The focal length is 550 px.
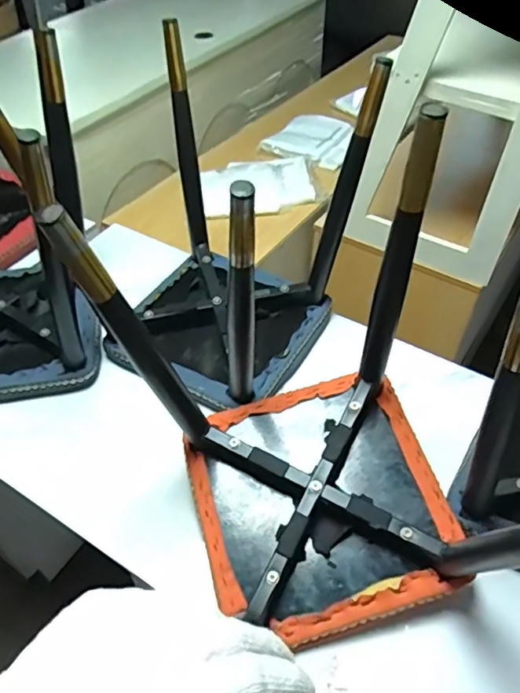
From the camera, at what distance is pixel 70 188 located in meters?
0.928

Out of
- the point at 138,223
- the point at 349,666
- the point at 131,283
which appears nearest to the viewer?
the point at 349,666

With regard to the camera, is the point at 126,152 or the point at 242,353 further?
the point at 126,152

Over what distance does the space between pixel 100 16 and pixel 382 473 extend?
5.959 ft

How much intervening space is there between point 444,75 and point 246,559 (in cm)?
83.1

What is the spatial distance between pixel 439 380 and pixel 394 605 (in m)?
0.373

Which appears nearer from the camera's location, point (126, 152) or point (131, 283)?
point (131, 283)

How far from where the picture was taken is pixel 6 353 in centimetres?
88.4

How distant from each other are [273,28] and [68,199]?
106.6 cm

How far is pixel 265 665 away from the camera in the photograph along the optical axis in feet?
0.845

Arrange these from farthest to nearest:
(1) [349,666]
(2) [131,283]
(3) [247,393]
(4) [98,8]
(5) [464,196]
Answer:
1. (4) [98,8]
2. (5) [464,196]
3. (2) [131,283]
4. (3) [247,393]
5. (1) [349,666]

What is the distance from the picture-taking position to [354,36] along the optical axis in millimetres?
1918

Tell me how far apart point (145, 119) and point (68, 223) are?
1.007m

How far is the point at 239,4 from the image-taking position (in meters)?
2.157

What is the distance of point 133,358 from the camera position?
23.64 inches

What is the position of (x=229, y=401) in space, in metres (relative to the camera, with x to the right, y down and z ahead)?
(-0.046, 0.084, 0.841)

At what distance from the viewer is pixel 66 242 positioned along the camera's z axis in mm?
439

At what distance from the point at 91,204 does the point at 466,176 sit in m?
0.974

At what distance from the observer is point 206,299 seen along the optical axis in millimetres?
912

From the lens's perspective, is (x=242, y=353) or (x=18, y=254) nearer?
(x=242, y=353)

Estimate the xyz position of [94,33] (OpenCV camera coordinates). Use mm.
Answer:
(-545, -1032, 1811)

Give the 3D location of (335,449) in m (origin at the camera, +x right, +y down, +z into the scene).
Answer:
(0.092, 0.127, 0.677)

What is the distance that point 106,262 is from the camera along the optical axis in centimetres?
107.4
